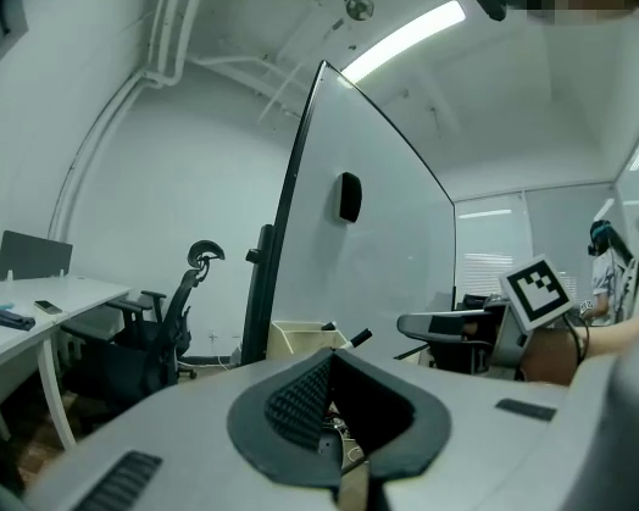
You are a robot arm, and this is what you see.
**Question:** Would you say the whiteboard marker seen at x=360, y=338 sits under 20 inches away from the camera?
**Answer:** Yes.

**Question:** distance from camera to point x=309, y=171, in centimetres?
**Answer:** 37.5 centimetres.

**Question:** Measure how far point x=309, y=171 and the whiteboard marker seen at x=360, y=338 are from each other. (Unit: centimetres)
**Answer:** 34.6 centimetres.

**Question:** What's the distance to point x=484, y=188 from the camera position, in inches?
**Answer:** 70.9 inches.

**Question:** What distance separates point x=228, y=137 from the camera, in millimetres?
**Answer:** 1877 millimetres.

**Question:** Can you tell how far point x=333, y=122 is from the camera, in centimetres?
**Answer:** 42.4 centimetres.

